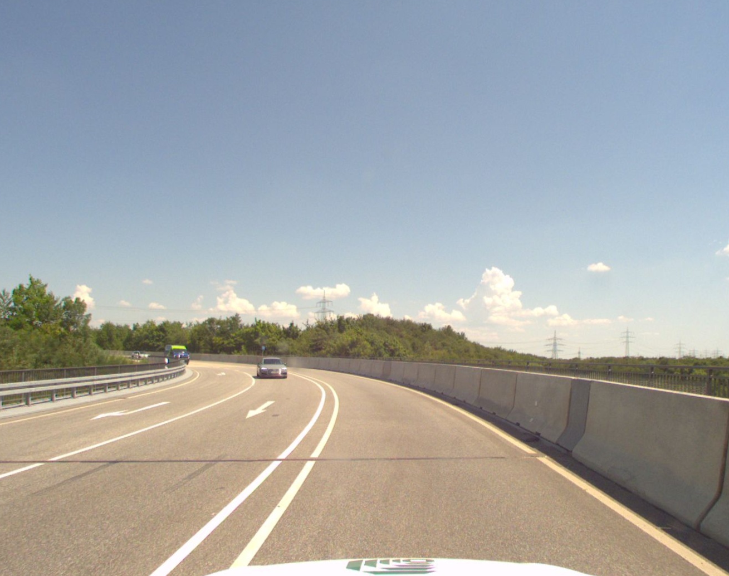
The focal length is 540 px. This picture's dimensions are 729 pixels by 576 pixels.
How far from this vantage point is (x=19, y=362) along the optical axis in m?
62.4

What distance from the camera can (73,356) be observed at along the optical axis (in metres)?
63.3

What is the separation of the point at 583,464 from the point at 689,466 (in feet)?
7.99

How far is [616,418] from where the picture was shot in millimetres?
6907

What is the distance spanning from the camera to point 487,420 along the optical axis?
12860mm

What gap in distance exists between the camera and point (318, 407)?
16268 millimetres

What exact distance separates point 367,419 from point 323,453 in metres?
4.87

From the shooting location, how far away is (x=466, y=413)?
47.2 ft

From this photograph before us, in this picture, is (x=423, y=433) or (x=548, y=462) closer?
(x=548, y=462)

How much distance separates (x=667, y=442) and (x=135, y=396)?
20111 mm

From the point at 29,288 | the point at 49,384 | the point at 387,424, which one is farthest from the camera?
the point at 29,288

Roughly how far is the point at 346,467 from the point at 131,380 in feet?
62.4

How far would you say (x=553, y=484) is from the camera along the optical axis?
623 cm

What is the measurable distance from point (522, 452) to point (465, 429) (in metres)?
2.86

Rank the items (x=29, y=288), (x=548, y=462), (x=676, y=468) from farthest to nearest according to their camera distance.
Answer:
(x=29, y=288) > (x=548, y=462) > (x=676, y=468)

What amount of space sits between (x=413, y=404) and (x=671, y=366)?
26.4 feet

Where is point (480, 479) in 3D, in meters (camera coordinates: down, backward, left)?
(2.38, -6.52, -1.48)

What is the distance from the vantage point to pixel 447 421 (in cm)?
1260

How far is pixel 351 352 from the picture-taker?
6324 cm

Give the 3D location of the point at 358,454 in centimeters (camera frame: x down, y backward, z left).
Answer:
(264, -842, 9)

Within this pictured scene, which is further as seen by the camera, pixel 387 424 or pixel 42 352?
pixel 42 352

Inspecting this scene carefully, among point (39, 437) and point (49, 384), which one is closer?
point (39, 437)

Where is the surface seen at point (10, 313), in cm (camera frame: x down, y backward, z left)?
(352, -7180, 4564)
